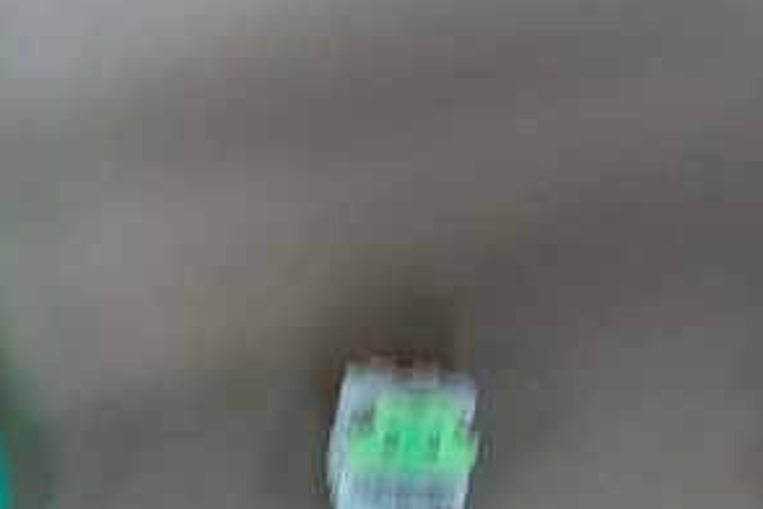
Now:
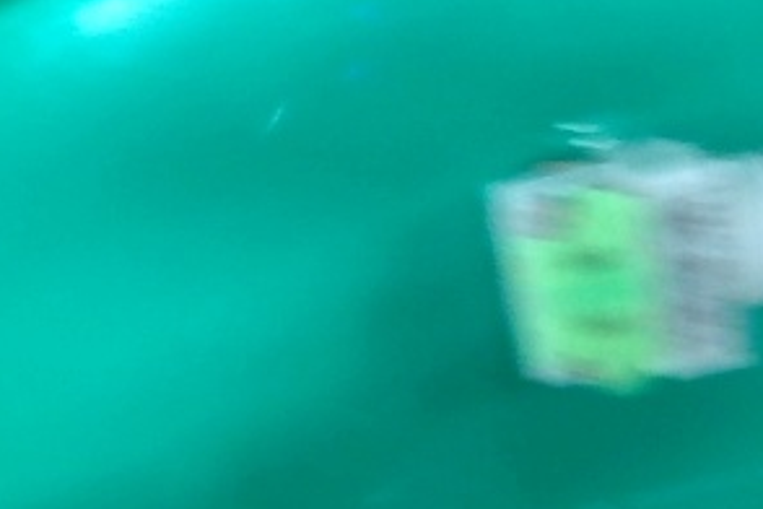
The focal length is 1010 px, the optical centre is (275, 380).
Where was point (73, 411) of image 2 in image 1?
out of view
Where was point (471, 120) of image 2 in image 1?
out of view
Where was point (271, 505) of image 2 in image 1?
out of view
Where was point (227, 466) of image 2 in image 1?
out of view
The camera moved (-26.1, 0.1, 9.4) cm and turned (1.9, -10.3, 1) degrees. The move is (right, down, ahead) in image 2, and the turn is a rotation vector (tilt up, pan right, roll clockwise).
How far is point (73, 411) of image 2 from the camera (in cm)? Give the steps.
Match in image 1: out of view, so can't triangulate
Depth by eye ~ 22.3 cm
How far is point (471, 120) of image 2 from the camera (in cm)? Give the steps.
Match in image 1: out of view, so can't triangulate
Depth by eye ~ 19.1 cm
